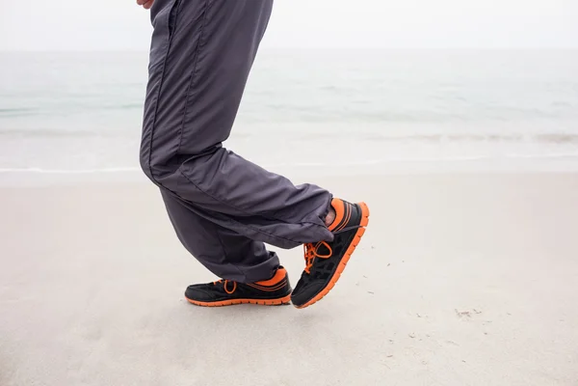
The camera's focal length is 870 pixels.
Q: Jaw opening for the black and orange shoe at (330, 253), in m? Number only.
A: 0.10
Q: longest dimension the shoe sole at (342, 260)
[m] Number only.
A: 0.28
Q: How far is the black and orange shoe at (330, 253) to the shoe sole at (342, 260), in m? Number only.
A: 0.03
